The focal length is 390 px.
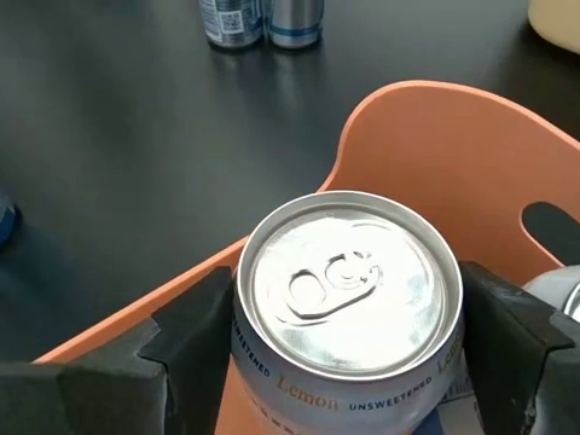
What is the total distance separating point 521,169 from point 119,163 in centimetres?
25.0

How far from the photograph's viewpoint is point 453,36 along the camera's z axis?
1.131 feet

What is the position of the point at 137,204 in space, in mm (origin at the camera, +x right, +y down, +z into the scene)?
(-102, -8, 262)

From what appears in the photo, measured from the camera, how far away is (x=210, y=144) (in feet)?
0.94

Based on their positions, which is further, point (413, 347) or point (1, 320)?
point (1, 320)

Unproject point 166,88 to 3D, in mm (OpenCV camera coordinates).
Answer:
(-101, -105, 321)

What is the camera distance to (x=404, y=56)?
0.33 metres

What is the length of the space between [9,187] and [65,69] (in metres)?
0.12

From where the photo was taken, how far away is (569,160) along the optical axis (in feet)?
0.40

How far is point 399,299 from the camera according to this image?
3.44 inches

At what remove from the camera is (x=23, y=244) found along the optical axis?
250mm

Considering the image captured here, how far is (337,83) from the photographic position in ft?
1.04

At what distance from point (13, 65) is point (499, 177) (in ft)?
1.29

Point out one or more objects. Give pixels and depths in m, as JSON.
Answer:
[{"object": "smooth orange plastic bin", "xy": [468, 144], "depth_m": 0.149}, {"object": "silver can", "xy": [349, 284], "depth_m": 0.090}]

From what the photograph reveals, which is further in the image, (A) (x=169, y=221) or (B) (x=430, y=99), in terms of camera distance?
(A) (x=169, y=221)

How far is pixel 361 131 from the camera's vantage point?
15.7 cm

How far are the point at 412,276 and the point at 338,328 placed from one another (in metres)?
0.02

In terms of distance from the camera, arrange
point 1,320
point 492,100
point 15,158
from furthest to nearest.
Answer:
point 15,158, point 1,320, point 492,100
